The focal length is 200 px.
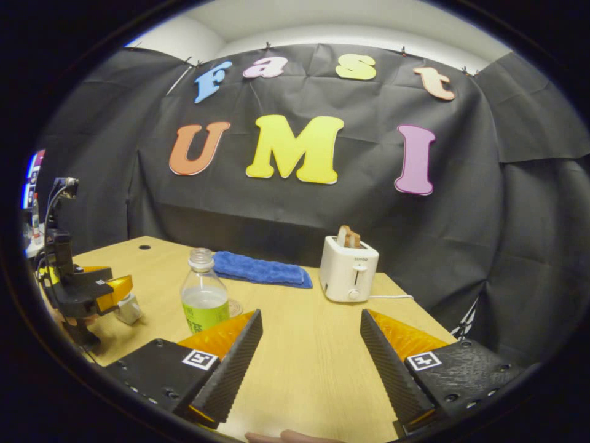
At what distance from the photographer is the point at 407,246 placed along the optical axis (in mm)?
639

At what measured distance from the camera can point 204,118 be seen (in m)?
0.842

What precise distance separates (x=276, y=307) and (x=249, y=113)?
88.8 cm

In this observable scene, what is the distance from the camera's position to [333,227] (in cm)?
69.1

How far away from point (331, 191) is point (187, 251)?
0.651m

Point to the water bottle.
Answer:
(203, 292)

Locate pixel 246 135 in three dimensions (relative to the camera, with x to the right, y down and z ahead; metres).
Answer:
(-0.223, -0.428, 0.777)

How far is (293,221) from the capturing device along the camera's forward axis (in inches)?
28.46

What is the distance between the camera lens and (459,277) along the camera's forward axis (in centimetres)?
55.2

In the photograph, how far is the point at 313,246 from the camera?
2.357 ft

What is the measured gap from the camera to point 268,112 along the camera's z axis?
0.753m

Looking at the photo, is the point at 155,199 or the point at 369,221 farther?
the point at 155,199

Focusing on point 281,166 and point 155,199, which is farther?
point 155,199

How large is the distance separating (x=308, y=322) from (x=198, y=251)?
0.297 m

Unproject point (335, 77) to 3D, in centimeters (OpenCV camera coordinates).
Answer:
(16.5, -79.2, 69.4)

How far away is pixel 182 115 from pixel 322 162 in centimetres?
93.3

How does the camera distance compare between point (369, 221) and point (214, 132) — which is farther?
point (214, 132)

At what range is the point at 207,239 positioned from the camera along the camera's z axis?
2.683 feet
